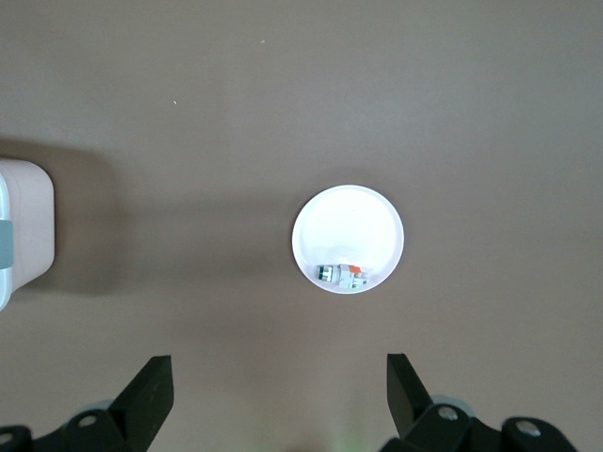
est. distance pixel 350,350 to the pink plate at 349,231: 9 inches
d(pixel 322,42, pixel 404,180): 10 inches
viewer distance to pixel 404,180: 24 inches
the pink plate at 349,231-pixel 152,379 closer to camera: pixel 152,379
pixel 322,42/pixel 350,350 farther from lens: pixel 350,350
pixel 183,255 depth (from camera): 25 inches
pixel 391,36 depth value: 22 inches
